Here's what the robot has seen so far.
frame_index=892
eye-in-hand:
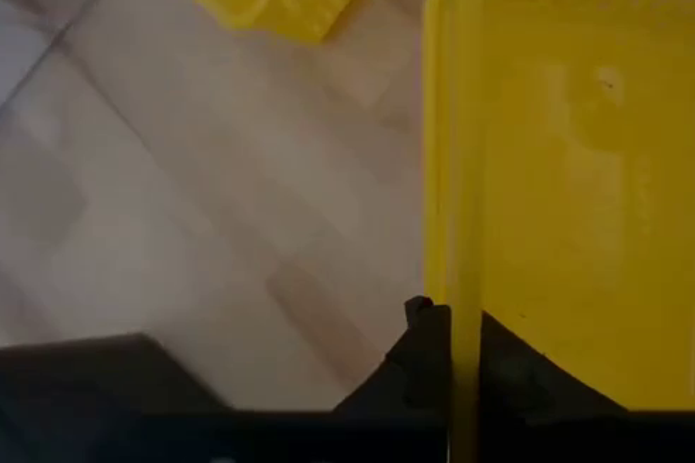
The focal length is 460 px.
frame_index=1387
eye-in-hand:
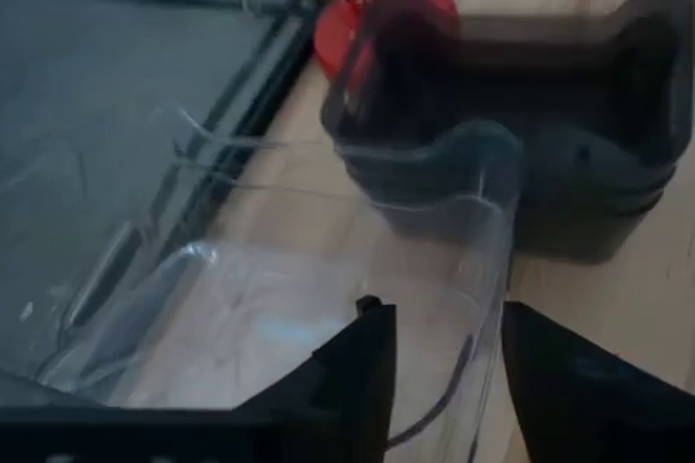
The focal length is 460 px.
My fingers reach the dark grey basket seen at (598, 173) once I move 0.081 m right, 0.012 m up and 0.133 m forward.
